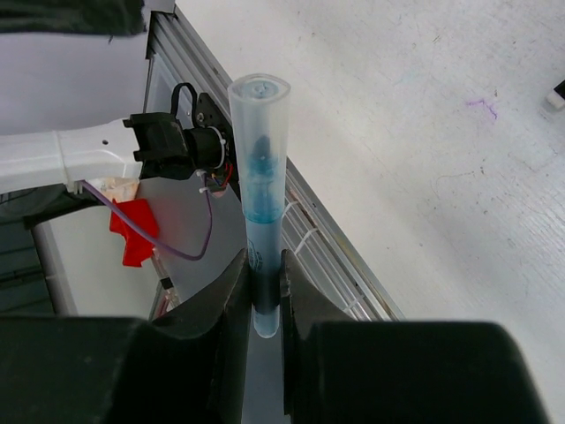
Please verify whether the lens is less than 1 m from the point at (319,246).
yes
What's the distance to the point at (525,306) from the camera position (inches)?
10.5 in
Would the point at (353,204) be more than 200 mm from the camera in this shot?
yes
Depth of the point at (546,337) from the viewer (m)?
0.259 m
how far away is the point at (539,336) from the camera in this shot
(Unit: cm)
26.3 cm
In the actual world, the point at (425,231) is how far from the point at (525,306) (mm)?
95 mm
